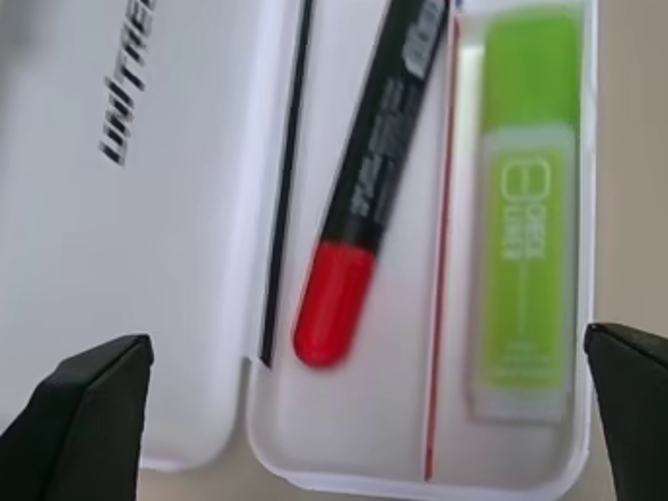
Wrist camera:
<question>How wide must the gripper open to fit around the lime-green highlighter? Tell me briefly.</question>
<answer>Something like 0.024 m.</answer>
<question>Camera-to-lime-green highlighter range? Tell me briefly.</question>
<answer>I'd estimate 0.206 m.</answer>
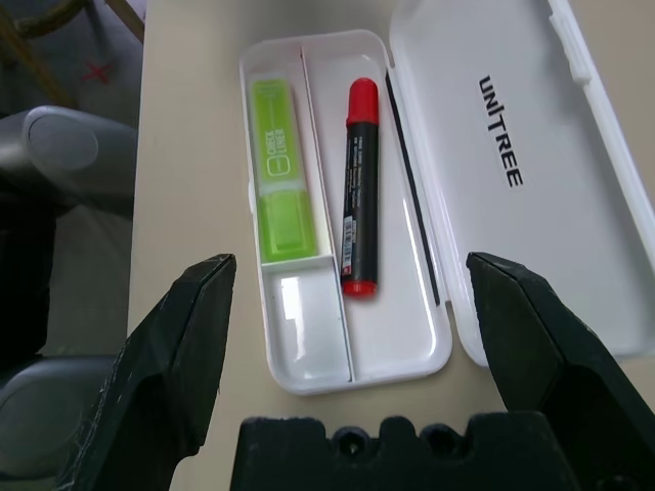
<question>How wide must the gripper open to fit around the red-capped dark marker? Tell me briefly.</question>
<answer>Something like 0.016 m.</answer>
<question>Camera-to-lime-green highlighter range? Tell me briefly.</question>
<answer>I'd estimate 0.204 m.</answer>
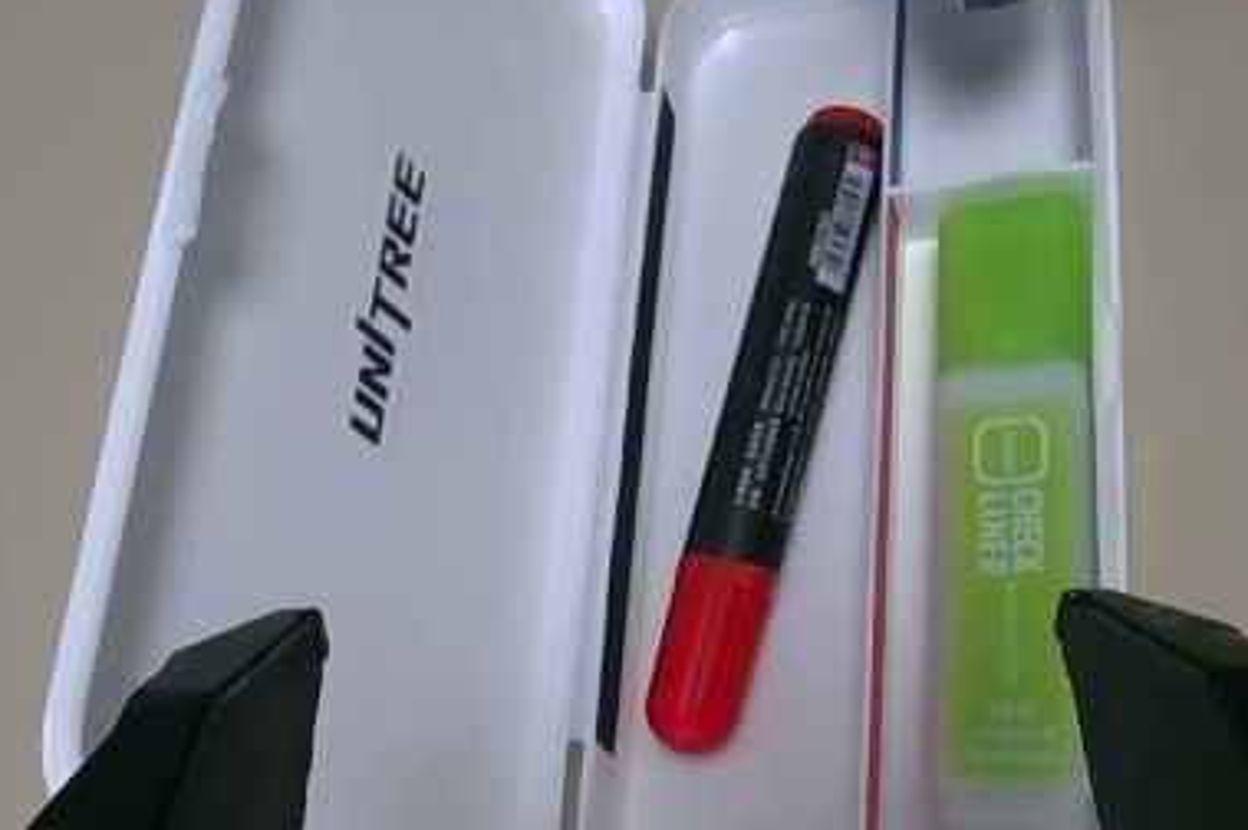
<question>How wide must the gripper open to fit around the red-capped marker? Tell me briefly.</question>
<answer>Something like 0.016 m.</answer>
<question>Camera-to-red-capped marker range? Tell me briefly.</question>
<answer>I'd estimate 0.223 m.</answer>
